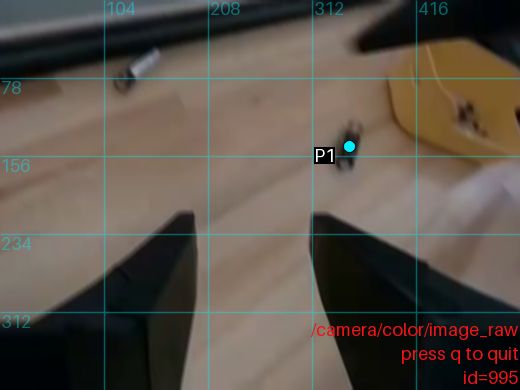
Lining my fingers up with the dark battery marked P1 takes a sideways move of 10.0 centimeters to the right.
